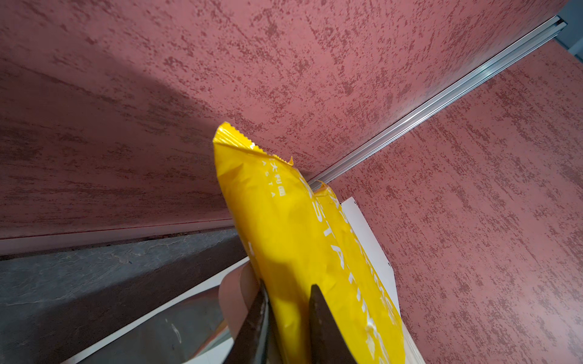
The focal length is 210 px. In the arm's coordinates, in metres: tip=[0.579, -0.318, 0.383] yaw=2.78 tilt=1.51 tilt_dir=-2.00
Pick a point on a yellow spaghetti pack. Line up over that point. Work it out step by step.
Yellow spaghetti pack: at (280, 245)
Where the gripper would land: (287, 299)
Gap right in the picture ~ -0.018 m
Gap up in the picture ~ 0.011 m
Picture right, in the arm's axes = (cos(yaw), sin(yaw)) = (cos(2.78), sin(2.78)) = (-0.935, 0.354)
Picture up, in the arm's axes = (-sin(yaw), cos(yaw)) = (-0.354, -0.935)
Move = gap right * picture right + gap up * picture up = -0.018 * (-0.935, 0.354) + 0.011 * (-0.354, -0.935) = (0.013, -0.017) m
Goal = tip + move = (0.579, -0.318) + (0.013, -0.017) = (0.592, -0.335) m
Length of the move = sqrt(0.013**2 + (-0.017)**2) = 0.021 m
Lined up to begin with (within 0.02 m)? 0.021 >= 0.02, so no
